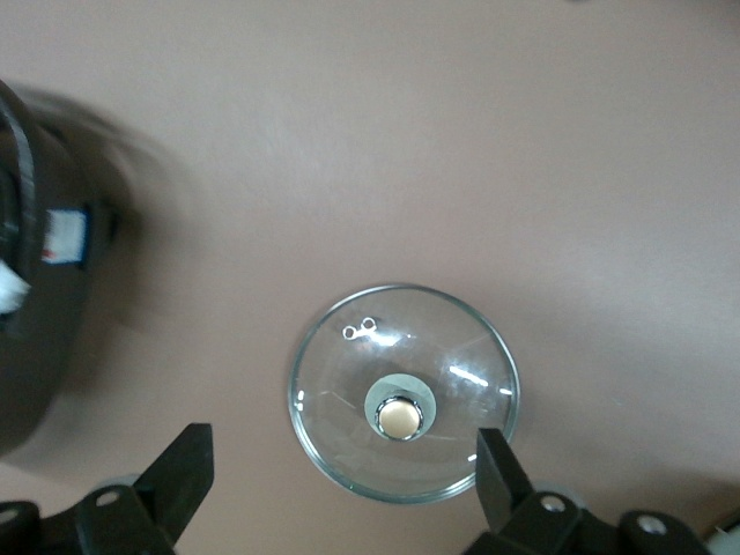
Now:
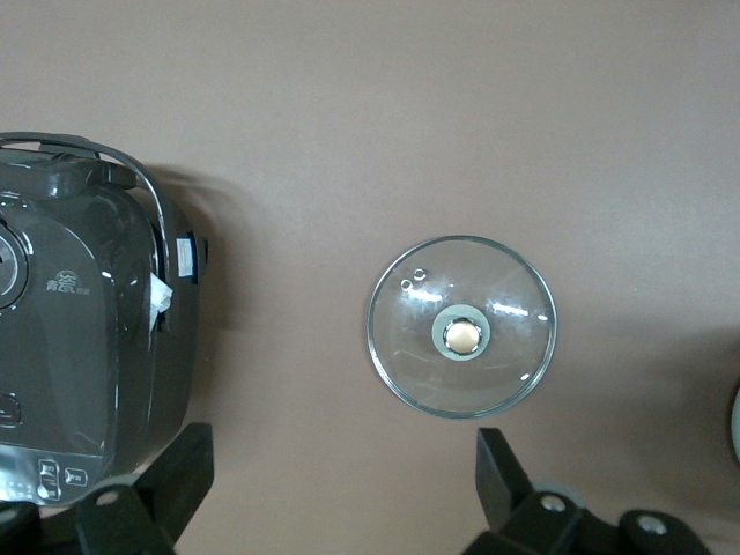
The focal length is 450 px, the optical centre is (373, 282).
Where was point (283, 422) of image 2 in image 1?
hidden
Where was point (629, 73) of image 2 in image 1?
[685, 144]
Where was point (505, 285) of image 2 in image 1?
[469, 358]
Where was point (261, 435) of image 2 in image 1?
[139, 458]
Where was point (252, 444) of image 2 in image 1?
[126, 466]
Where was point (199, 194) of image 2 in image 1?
[123, 152]
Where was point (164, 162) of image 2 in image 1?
[87, 99]
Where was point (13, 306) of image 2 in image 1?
out of view
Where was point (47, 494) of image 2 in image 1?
out of view
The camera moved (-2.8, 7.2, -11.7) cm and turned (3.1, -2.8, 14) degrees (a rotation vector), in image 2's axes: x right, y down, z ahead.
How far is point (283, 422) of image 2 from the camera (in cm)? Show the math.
Match in image 1: hidden, so can't triangulate
Depth by eye ≈ 62.1 cm
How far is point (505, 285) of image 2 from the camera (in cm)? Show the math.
Match in image 1: (469, 358)
Lens distortion: small
Without the rotation = (469, 358) rotated by (-3.1, 2.8, -14) degrees = (512, 355)
Parallax in y = 355 - 285 = 70 px
Pixels from centre = 355 - 282 = 73 px
Depth = (focal length · move down - pixels from centre · move ahead) / parallax = (450 · 7.2 - 73 · (-11.7)) / 70 = (3240 - (-854.1)) / 70 = 4094.1 / 70 = 58.5 cm
